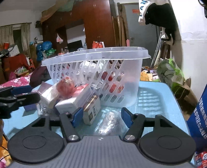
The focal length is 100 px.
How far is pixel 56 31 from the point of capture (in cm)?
258.0

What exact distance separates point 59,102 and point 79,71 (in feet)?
0.25

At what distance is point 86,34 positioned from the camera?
7.558ft

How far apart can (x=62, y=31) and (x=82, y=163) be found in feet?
12.06

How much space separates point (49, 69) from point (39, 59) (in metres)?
3.28

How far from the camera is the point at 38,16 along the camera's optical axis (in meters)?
2.54

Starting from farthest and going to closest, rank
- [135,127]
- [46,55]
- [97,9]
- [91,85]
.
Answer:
[46,55], [97,9], [91,85], [135,127]

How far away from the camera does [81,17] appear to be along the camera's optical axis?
2.11m

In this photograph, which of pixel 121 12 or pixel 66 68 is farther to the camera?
pixel 121 12

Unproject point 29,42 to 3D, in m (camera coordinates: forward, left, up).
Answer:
(2.611, 2.774, 1.691)

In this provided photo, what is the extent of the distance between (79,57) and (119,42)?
2469mm

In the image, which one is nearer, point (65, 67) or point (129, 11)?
point (65, 67)

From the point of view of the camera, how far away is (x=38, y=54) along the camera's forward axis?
2.66 m

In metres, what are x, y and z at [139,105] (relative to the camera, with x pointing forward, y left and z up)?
(0.221, -0.090, -0.046)

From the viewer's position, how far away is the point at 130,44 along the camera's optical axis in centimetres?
230.8

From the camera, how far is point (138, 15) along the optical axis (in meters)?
1.86

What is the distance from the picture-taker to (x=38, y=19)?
8.470 feet
